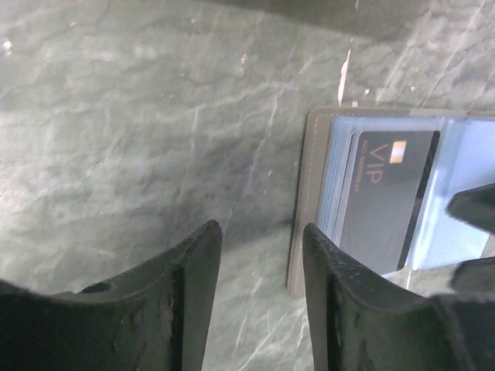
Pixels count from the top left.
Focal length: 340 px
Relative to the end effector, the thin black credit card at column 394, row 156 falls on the right.
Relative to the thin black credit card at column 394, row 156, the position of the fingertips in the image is lower.
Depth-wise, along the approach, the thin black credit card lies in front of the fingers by 3.8 centimetres.
